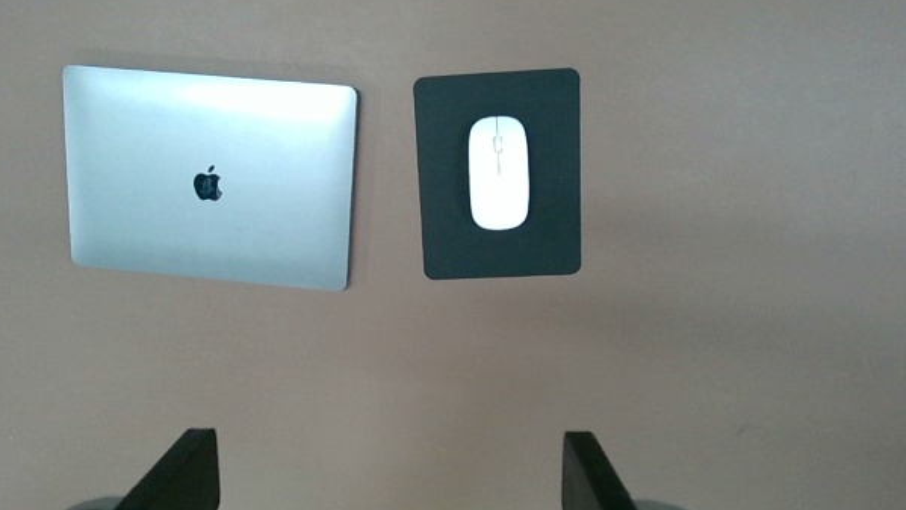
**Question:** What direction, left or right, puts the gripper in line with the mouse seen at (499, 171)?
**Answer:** Right.

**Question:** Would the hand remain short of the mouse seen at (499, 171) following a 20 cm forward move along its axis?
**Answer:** Yes

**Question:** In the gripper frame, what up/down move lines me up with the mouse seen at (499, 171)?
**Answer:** Up by 9.2 cm.

